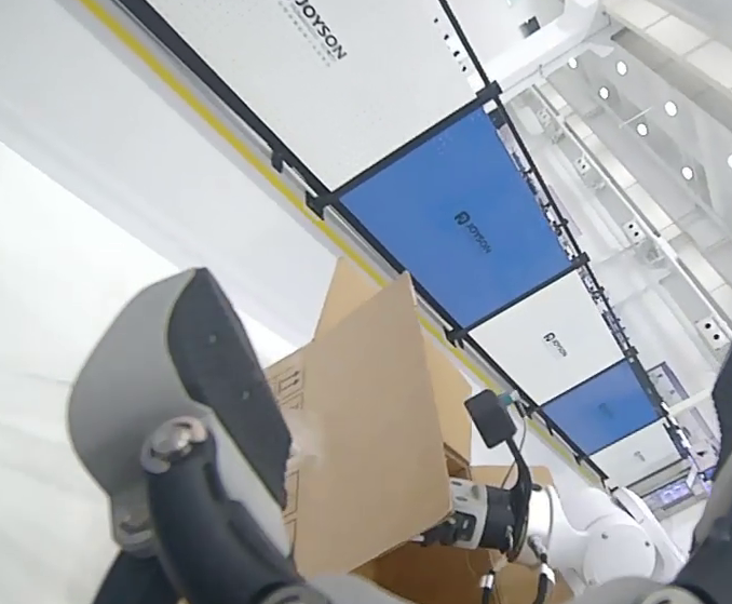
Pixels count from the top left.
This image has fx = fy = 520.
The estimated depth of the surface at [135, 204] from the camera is 1.7 meters.
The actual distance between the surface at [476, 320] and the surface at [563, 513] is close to 3.3 meters.
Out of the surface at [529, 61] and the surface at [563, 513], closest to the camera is the surface at [563, 513].
